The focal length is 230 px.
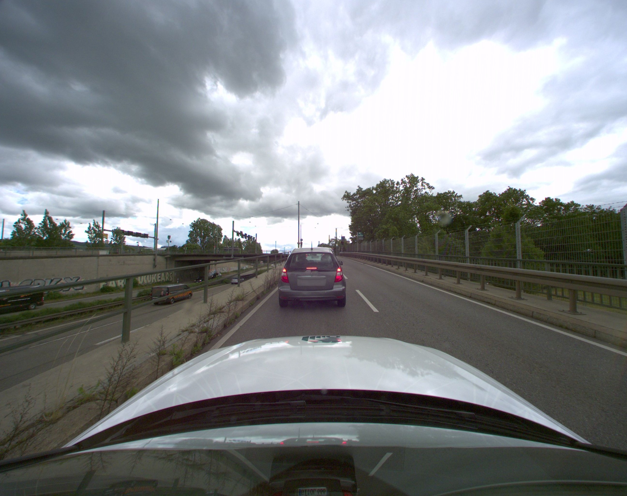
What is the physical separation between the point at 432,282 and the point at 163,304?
2502 cm

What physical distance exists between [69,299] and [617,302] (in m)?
45.9

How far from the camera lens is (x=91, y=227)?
48.8m

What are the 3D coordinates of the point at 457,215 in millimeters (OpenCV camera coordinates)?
(32359, -7173, 54289)

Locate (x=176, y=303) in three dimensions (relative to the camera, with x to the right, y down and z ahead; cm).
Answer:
(-1556, 617, 2586)

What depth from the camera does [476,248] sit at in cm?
928

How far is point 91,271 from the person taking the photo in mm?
35718

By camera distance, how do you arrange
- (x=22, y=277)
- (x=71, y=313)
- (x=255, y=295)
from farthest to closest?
(x=22, y=277), (x=71, y=313), (x=255, y=295)

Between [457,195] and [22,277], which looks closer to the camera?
[22,277]

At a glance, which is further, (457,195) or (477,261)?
(457,195)

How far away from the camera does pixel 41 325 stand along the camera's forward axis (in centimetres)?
1621

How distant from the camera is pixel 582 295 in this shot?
17.7ft

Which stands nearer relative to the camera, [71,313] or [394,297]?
[394,297]

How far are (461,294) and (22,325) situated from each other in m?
26.0

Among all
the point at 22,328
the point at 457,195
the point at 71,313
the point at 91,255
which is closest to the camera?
the point at 22,328

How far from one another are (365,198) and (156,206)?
43681 mm

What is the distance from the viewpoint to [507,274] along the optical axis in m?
6.42

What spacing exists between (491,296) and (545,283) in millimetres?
1321

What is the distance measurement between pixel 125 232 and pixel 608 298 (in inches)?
3321

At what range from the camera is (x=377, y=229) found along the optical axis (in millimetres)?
33194

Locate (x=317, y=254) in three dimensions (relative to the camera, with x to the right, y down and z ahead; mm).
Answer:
(-22, 197, 5932)

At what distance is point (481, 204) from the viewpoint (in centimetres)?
6255

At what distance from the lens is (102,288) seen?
1459 inches
